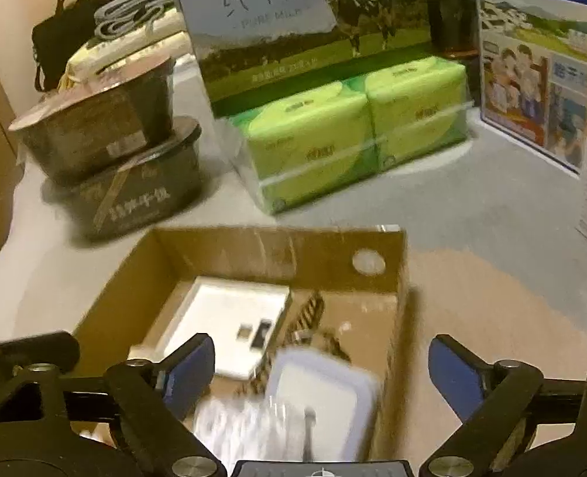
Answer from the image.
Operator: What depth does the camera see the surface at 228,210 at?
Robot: In camera coordinates, the surface at 228,210 has a depth of 47.8cm.
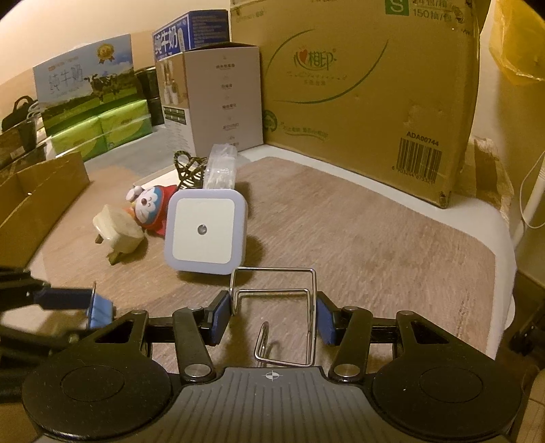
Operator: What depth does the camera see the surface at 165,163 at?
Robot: In camera coordinates, the surface at 165,163 has a depth of 38.9cm.
